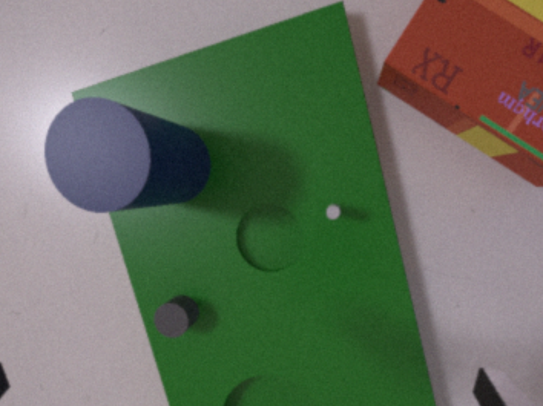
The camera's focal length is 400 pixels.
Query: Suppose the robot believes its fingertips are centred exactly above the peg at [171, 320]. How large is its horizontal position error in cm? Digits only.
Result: 6.1
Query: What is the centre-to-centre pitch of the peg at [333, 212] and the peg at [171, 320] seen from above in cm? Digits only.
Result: 9.2
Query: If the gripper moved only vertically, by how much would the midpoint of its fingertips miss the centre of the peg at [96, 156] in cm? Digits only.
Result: 8.0
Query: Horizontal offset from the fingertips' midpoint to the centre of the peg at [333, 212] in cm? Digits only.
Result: 3.7
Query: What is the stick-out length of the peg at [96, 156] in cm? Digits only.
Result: 6.1
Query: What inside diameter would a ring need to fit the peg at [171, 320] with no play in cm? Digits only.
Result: 1.7
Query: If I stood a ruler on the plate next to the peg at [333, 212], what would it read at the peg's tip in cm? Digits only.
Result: 1.9
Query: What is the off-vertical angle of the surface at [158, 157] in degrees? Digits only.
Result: 0
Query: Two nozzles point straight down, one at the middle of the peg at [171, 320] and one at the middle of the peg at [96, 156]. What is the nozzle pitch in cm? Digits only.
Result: 7.3
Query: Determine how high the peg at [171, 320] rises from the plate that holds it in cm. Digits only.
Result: 1.4
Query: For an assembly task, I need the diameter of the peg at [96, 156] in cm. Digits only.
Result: 3.8
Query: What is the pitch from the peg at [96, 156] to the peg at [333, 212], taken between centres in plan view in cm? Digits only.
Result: 8.1
